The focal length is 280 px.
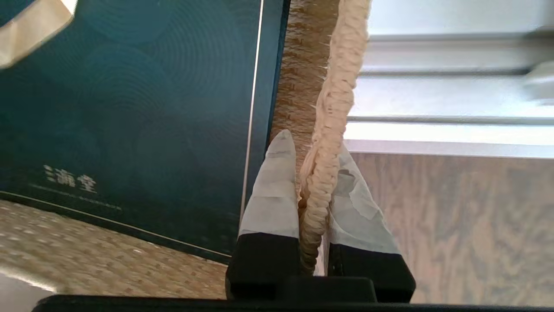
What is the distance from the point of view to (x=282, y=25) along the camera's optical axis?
0.15 meters

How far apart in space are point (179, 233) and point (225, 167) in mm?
63

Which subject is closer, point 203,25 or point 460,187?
point 203,25

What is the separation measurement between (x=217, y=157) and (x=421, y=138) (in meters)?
0.19

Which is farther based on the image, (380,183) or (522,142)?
(380,183)

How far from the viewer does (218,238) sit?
193 mm

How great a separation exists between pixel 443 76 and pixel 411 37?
0.146ft

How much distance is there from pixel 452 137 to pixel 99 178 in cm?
30.0

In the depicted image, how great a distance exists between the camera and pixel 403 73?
246mm

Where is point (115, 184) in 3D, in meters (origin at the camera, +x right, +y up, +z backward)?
(-0.121, -0.021, -0.204)

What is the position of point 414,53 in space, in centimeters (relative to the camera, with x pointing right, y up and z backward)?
(11.8, 9.0, -24.1)

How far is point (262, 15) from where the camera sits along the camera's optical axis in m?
0.15

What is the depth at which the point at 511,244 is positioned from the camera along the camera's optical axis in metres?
0.33

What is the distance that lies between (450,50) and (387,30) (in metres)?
0.06

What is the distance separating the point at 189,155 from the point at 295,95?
0.08 m

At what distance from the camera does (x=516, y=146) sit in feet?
0.83

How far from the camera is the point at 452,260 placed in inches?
13.43

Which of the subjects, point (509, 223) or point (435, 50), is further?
point (509, 223)

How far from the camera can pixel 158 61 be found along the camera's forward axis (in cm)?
17.0

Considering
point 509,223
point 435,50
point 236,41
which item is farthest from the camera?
point 509,223

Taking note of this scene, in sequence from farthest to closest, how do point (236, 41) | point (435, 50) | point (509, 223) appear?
point (509, 223) → point (435, 50) → point (236, 41)

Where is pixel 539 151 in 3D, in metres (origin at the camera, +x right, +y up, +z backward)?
(0.240, 0.005, -0.253)

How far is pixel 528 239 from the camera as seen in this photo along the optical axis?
1.062 feet
